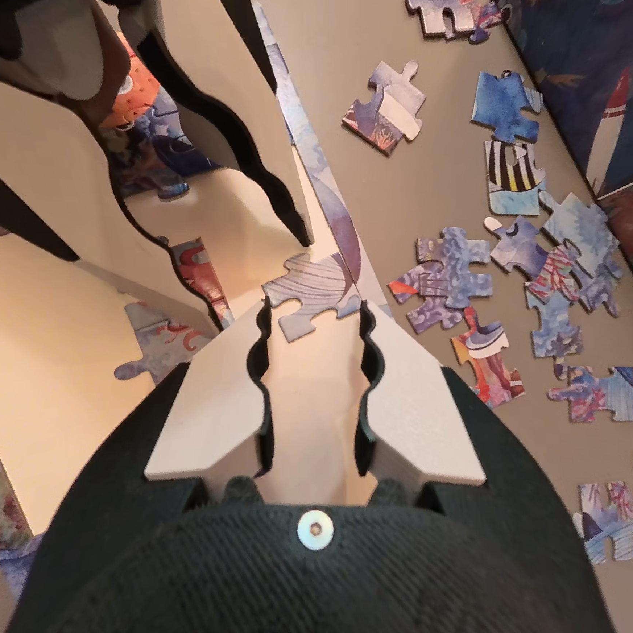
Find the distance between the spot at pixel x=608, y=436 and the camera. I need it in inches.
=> The spot at pixel x=608, y=436 sits about 7.1 inches away.
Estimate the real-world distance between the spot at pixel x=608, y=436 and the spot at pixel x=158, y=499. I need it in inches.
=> ~10.0 inches
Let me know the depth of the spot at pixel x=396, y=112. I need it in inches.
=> Depth: 7.0 inches.
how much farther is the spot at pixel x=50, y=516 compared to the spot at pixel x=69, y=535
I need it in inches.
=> 3.2 inches farther.
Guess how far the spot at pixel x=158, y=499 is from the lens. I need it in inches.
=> Maybe 2.2 inches.
